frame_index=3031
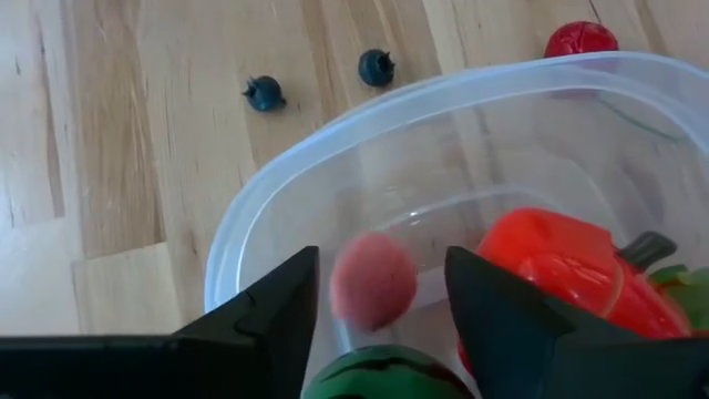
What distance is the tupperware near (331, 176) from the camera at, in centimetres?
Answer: approx. 14.6cm
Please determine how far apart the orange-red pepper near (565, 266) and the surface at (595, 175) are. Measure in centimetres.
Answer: approx. 7.8cm
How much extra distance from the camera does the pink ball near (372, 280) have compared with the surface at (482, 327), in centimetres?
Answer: approx. 4.4cm
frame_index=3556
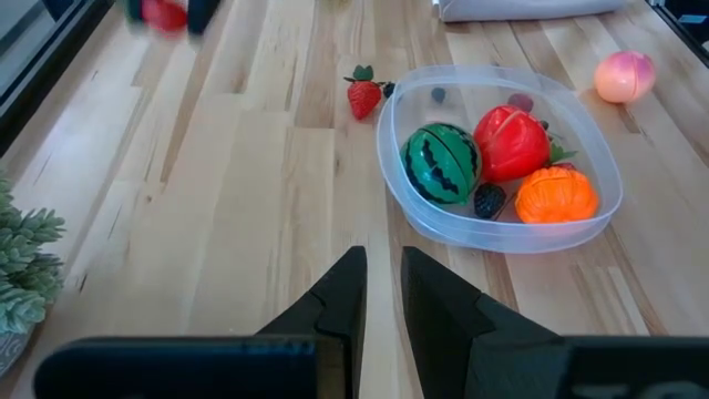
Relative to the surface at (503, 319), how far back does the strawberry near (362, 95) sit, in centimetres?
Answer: approx. 26.6cm
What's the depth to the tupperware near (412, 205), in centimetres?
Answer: approx. 26.1cm
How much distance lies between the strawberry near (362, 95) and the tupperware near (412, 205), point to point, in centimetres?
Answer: approx. 12.6cm
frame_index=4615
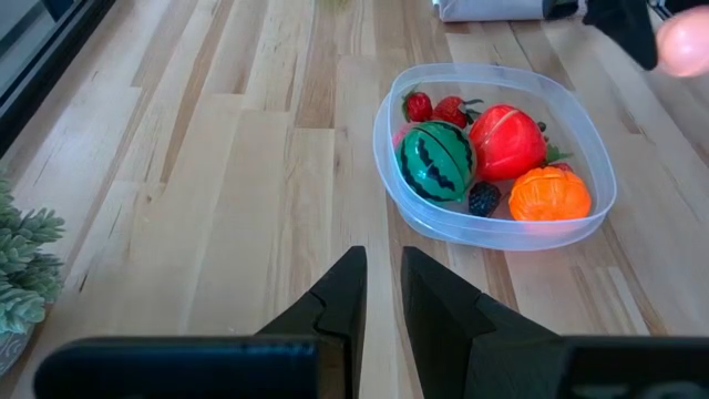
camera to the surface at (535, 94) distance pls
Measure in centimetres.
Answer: approx. 37.6cm
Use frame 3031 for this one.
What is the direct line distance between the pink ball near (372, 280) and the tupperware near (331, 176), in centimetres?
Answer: approx. 4.5cm
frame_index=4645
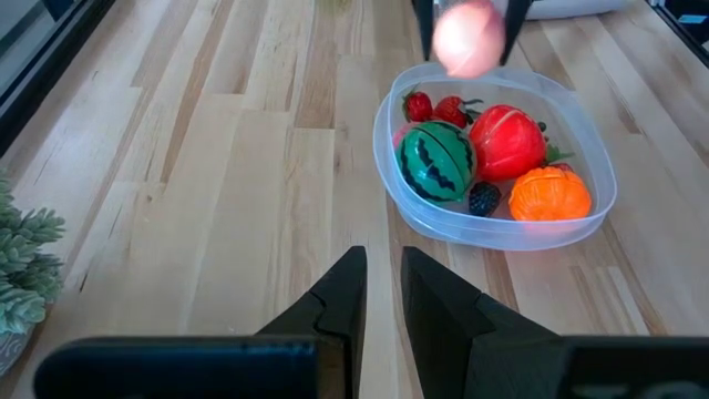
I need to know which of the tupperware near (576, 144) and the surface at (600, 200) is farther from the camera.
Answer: the tupperware near (576, 144)
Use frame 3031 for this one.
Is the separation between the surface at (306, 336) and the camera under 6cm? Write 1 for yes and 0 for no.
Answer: 0
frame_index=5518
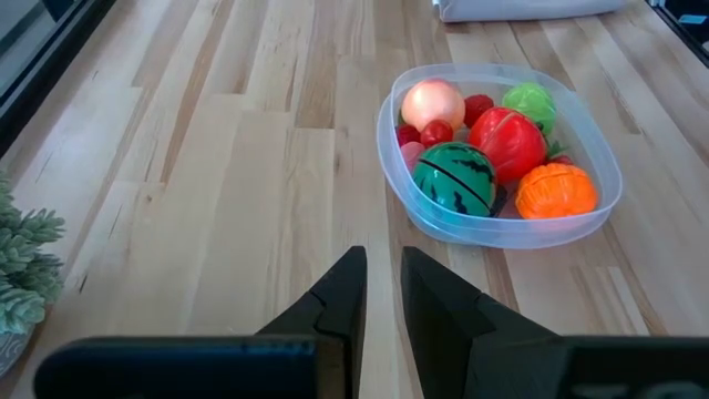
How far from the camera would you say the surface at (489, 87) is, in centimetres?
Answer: approx. 37.8cm
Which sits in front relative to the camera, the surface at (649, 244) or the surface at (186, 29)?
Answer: the surface at (649, 244)
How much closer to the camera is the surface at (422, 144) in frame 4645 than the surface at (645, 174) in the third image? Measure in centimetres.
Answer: 8.8cm
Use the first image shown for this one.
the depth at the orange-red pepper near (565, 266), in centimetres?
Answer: approx. 8.3cm
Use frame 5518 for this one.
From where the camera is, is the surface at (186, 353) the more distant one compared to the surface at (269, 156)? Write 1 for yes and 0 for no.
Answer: 0
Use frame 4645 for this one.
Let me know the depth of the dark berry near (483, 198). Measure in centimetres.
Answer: approx. 26.4cm
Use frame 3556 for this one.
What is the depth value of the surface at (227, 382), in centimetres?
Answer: approx. 3.6cm
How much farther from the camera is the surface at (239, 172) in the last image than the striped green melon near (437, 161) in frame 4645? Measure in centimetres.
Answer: 6.5cm
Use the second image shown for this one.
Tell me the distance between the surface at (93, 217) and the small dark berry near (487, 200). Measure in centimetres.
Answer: approx. 29.5cm
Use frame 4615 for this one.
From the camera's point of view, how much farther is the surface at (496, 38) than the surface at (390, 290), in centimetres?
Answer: approx. 18.6cm
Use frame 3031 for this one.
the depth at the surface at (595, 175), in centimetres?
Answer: approx. 14.1cm
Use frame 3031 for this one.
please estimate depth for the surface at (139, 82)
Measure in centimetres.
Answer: approx. 15.9cm
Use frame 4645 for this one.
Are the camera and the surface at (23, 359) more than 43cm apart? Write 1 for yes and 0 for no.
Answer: 0
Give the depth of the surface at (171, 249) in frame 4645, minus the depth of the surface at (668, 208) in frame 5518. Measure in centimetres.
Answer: -4.6cm
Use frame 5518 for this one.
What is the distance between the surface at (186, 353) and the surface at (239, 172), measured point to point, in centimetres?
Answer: approx. 28.0cm
